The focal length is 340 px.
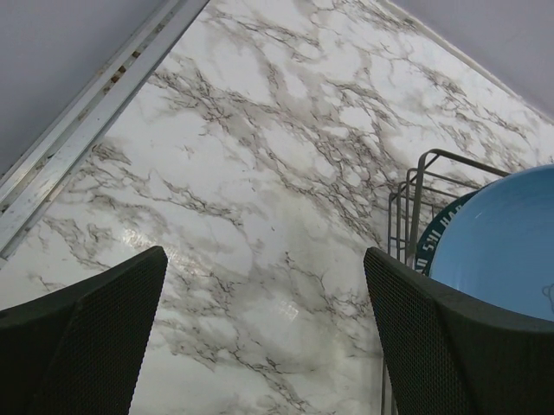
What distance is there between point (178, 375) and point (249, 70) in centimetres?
38.3

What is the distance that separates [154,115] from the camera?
1.316ft

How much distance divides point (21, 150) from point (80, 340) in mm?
371

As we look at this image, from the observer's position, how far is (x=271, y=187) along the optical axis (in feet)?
1.390

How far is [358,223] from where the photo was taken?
449 millimetres

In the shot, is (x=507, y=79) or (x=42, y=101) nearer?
(x=42, y=101)

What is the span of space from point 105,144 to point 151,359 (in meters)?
0.234

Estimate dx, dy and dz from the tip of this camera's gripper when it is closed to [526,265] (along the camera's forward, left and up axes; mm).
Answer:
(119, -204, -25)

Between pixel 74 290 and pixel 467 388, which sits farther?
pixel 74 290

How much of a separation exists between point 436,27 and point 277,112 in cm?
39.1

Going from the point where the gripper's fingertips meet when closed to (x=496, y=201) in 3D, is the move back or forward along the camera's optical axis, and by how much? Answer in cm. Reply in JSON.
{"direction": "forward", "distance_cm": 12.2}

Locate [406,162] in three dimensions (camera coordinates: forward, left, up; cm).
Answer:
(50.6, -19.0, 7.4)

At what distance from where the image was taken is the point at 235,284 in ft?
1.237

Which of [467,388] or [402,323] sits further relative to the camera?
[402,323]

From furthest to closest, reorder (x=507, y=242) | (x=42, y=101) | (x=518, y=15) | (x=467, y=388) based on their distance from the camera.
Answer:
(x=518, y=15)
(x=42, y=101)
(x=507, y=242)
(x=467, y=388)

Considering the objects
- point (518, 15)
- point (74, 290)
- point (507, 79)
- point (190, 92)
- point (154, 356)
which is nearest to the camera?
point (74, 290)

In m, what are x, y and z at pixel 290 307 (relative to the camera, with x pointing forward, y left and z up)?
(0.389, -0.013, -0.110)

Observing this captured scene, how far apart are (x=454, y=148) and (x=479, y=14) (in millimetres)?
243

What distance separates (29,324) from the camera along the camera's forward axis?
0.070 metres

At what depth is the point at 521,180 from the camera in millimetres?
263

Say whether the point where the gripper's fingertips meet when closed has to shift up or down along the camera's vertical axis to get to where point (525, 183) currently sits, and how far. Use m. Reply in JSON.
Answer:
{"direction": "up", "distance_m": 0.041}

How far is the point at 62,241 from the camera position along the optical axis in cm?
33.5

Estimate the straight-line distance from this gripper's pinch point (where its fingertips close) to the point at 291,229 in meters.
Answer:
0.268

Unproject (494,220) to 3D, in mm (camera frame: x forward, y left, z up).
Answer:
(275, -176, -7)

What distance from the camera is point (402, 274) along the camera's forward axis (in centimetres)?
10.9

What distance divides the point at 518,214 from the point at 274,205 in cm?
24.8

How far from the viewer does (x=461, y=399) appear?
7.3cm
